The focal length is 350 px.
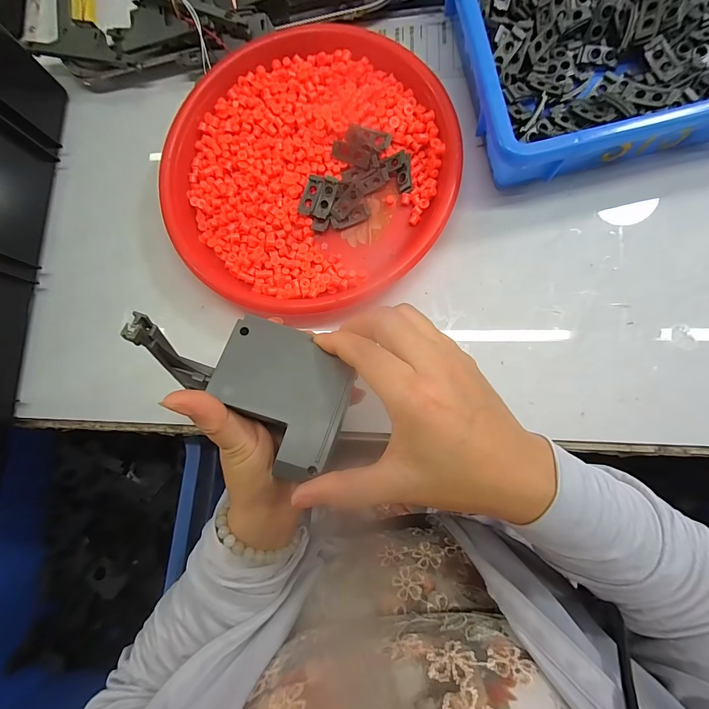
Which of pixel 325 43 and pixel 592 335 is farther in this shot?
pixel 325 43

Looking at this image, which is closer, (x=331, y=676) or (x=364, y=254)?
(x=331, y=676)

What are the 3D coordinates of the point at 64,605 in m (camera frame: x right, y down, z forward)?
(-0.601, 0.520, 0.720)

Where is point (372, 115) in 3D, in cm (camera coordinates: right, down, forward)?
(1.6, -21.3, 31.0)

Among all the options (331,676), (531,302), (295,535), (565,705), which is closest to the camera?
(565,705)

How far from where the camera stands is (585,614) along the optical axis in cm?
25.7

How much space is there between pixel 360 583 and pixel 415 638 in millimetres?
85

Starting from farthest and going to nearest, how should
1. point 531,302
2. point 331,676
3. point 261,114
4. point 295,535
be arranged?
point 261,114
point 531,302
point 295,535
point 331,676

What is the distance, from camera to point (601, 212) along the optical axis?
29.2 cm

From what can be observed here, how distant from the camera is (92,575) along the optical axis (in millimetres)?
732

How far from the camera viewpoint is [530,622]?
195mm

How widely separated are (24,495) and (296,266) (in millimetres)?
738

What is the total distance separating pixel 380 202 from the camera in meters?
0.313

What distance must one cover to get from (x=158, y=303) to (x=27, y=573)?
731 millimetres

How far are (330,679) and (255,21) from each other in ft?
1.653

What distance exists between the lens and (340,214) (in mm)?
308

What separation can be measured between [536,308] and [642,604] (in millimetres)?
207

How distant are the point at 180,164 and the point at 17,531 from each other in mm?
757

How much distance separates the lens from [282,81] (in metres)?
0.322

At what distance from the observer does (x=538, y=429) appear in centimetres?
28.0

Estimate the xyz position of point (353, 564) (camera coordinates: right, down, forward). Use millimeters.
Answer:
(-1, 178, 294)

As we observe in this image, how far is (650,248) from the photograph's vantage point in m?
0.284

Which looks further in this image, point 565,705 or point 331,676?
point 331,676
